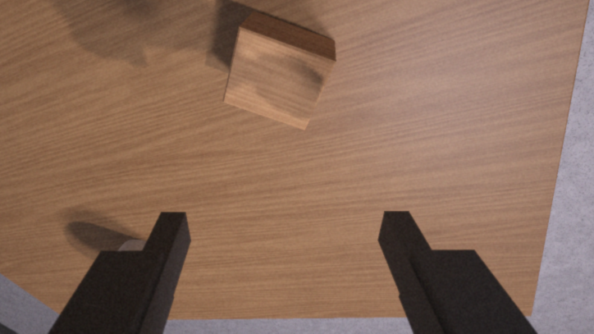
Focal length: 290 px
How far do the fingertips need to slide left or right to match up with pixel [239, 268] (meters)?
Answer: left: 0.047 meters
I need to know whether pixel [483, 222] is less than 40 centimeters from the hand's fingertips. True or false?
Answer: true
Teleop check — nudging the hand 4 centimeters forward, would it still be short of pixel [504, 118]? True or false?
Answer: true
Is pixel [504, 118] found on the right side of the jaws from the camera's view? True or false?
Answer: true
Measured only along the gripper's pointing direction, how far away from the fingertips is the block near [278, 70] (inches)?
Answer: around 2.8 inches
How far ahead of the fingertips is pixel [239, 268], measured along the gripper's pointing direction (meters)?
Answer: around 0.152 meters
